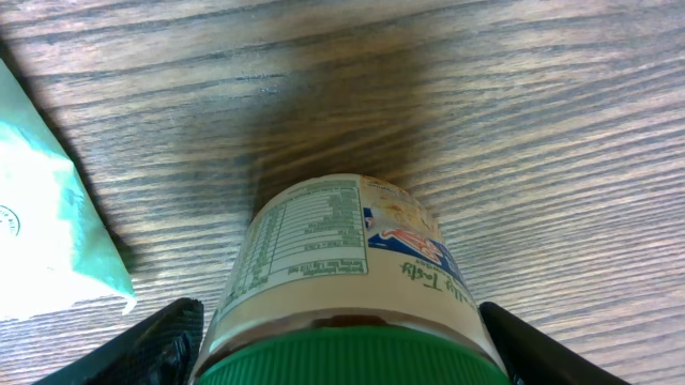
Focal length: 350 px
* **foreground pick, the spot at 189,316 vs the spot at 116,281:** The spot at 189,316
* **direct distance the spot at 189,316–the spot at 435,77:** 9.2 centimetres
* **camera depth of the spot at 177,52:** 9.2 centimetres
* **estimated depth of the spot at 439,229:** 11.4 centimetres
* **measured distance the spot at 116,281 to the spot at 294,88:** 8.3 centimetres
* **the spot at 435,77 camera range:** 9.7 centimetres
